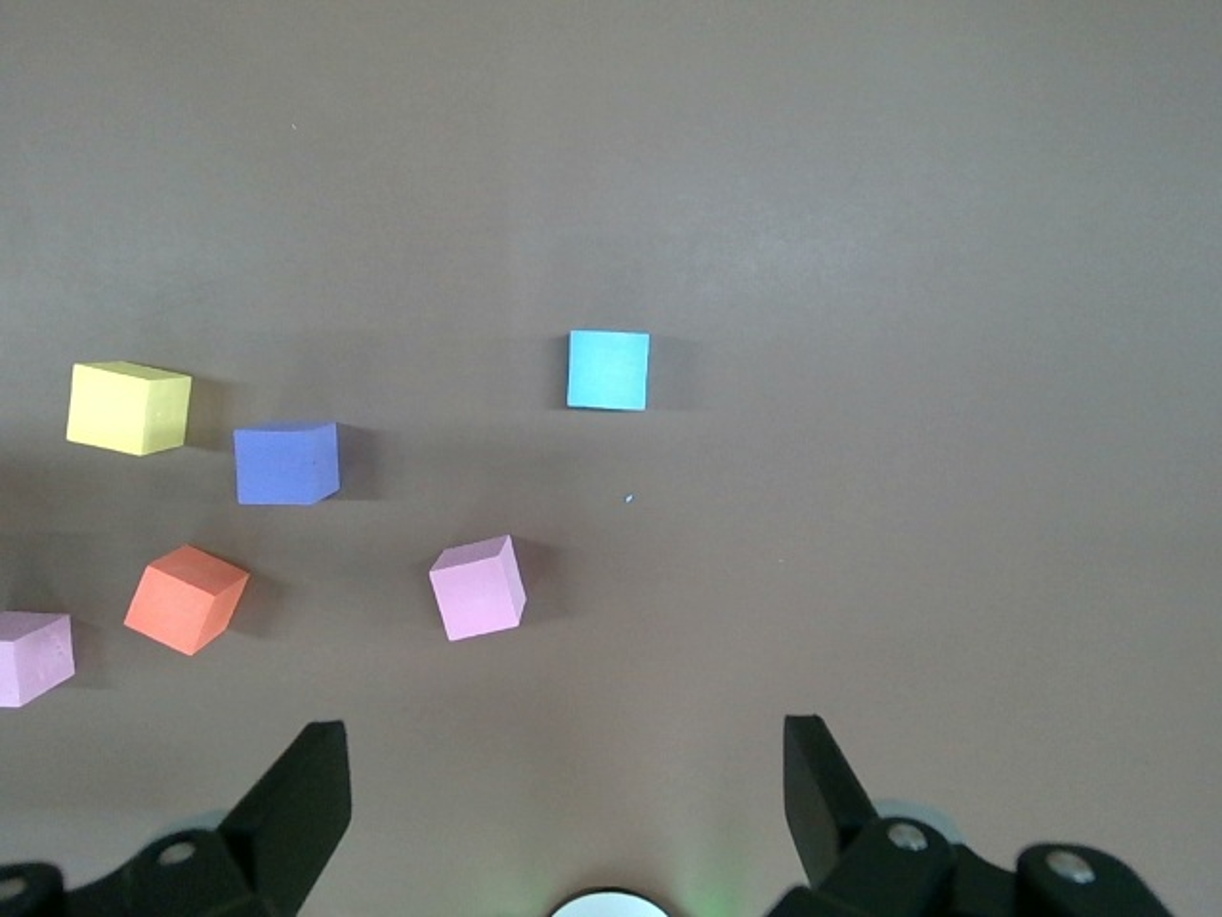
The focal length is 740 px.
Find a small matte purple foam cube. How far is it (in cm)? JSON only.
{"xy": [478, 581], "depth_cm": 59.1}
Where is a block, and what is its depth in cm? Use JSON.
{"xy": [125, 405], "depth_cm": 56.8}
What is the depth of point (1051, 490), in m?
0.64
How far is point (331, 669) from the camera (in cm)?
68.4
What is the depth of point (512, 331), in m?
0.62
